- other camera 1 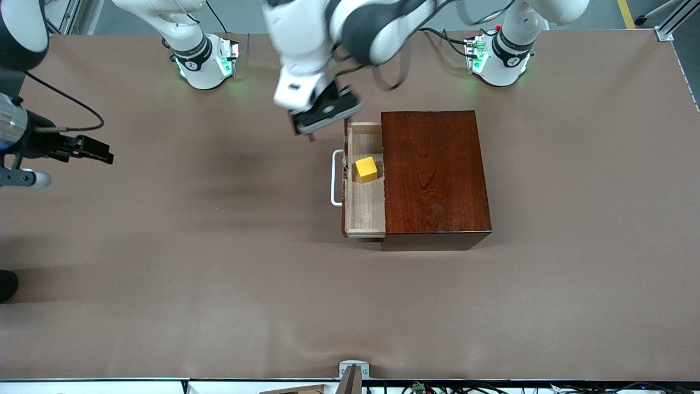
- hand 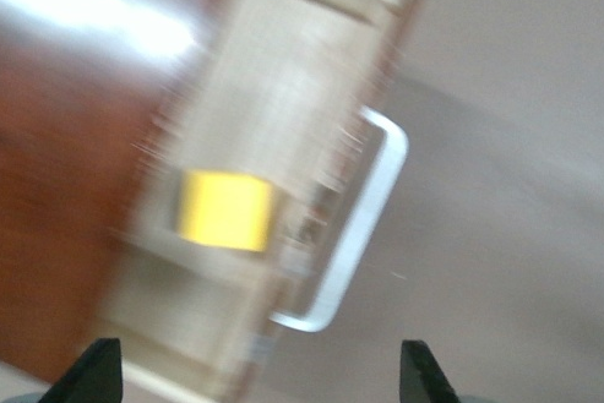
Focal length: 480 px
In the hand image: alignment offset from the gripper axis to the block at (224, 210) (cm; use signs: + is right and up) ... [-3.7, 2.9]
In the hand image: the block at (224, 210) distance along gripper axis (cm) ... 17.7
